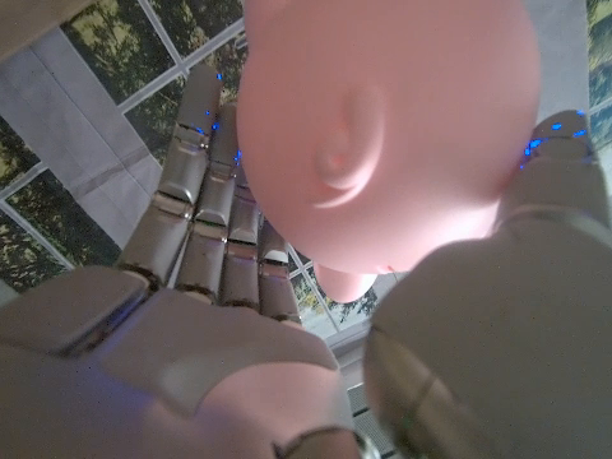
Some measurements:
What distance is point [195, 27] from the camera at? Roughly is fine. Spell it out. Forty centimetres.
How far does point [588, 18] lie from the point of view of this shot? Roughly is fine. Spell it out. Forty-nine centimetres.
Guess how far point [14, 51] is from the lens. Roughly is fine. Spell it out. Thirty-five centimetres.
